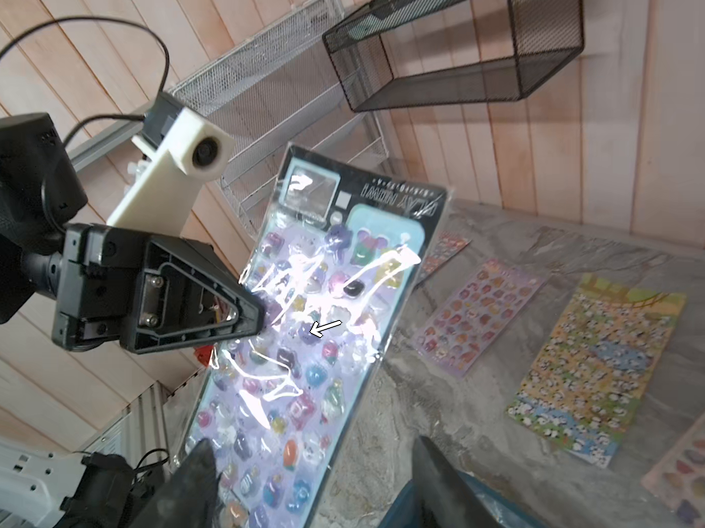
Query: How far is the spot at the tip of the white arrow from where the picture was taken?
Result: The spot at the tip of the white arrow sits about 6.9 inches away.
